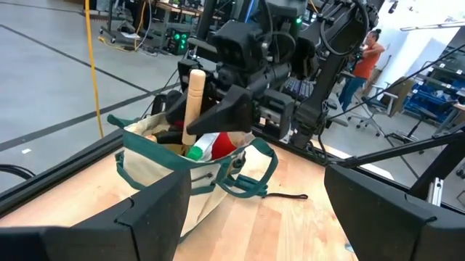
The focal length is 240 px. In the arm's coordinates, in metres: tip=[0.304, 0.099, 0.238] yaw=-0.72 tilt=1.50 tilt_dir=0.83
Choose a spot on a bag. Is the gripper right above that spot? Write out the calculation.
Bag: pixel (149, 159)
Going straight down, the gripper lands: below the picture
Gap right in the picture ≈ -0.072 m
Gap up in the picture ≈ 0.110 m
Picture right, in the arm's axes = (cos(yaw), sin(yaw)) = (cos(-0.72), sin(-0.72)) = (0.752, -0.659)
Picture up, in the arm's axes = (-sin(yaw), cos(yaw)) = (0.659, 0.752)
Move = gap right × picture right + gap up × picture up = -0.072 × (0.752, -0.659) + 0.110 × (0.659, 0.752) = (0.018, 0.130) m
New position = tip + move = (0.304, 0.099) + (0.018, 0.130) = (0.322, 0.229) m
Distance to move = √(0.018² + 0.130²) = 0.131 m
Lined up (within 0.02 m)? 0.131 ≥ 0.02, so no
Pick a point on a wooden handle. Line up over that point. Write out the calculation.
Wooden handle: pixel (197, 73)
Going straight down, the gripper lands: below the picture
Gap right in the picture ≈ -0.053 m
Gap up in the picture ≈ 0.173 m
Picture right, in the arm's axes = (cos(yaw), sin(yaw)) = (cos(-0.72), sin(-0.72)) = (0.752, -0.659)
Picture up, in the arm's axes = (-sin(yaw), cos(yaw)) = (0.659, 0.752)
Move = gap right × picture right + gap up × picture up = -0.053 × (0.752, -0.659) + 0.173 × (0.659, 0.752) = (0.074, 0.165) m
New position = tip + move = (0.304, 0.099) + (0.074, 0.165) = (0.378, 0.264) m
Distance to move = √(0.074² + 0.165²) = 0.181 m
Lined up before the move (within 0.02 m)? 0.181 ≥ 0.02, so no
